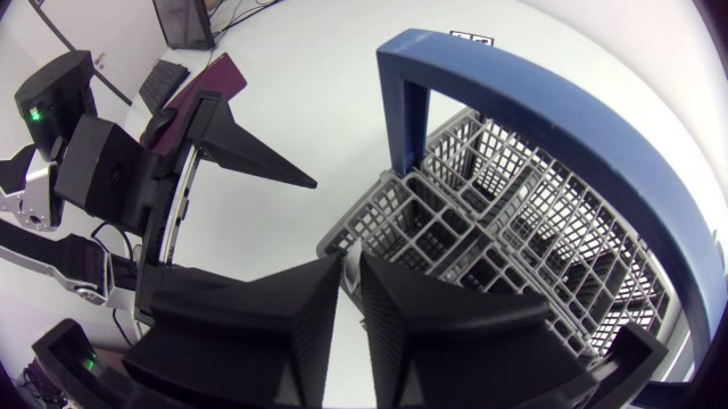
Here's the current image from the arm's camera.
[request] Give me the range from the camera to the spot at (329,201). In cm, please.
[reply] I'd estimate 29.0 cm.
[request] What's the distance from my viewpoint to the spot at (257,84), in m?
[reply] 0.434 m, roughly.
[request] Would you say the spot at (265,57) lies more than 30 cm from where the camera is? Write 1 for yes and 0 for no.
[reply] 1
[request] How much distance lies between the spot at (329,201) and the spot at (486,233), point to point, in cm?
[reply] My estimate is 19.7 cm.
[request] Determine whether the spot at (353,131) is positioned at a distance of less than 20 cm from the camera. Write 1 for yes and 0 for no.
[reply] 0
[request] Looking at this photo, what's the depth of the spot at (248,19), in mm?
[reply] The spot at (248,19) sits about 637 mm away.
